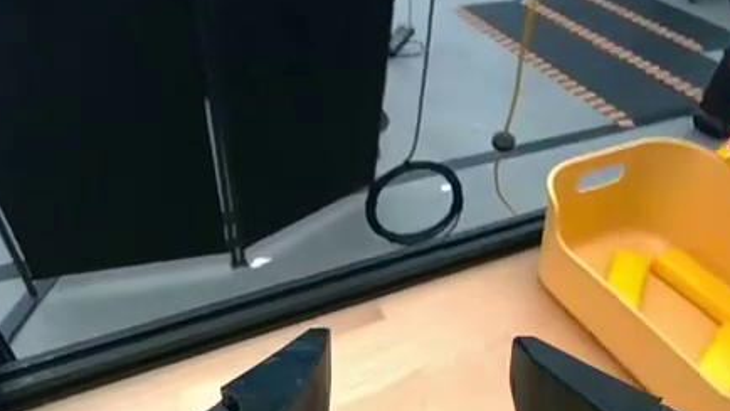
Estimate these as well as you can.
**Question:** sideways offset the yellow block located at (725,305) vs gripper
(in cm)
**Answer:** Just about 21.8cm right.

**Question:** What is the depth value of the yellow block located at (725,305)? (in cm)
**Answer:** About 36.0cm.

